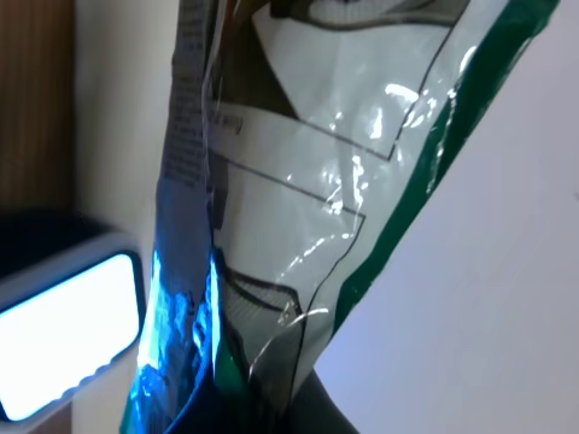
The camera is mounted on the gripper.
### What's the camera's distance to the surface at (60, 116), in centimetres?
approx. 23.9 cm

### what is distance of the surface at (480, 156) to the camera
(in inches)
approx. 7.8 in

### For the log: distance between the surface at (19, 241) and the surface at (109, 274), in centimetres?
approx. 4.4 cm

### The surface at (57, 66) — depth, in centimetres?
approx. 22.6 cm

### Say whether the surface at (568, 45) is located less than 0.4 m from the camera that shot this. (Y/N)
Y

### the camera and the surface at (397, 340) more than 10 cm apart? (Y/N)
Y

